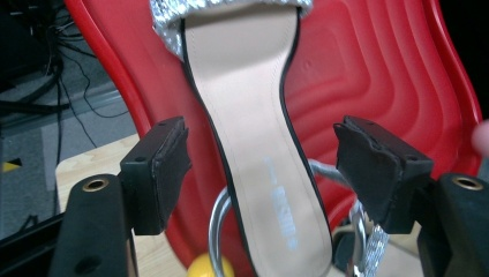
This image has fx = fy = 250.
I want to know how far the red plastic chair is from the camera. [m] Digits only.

0.211

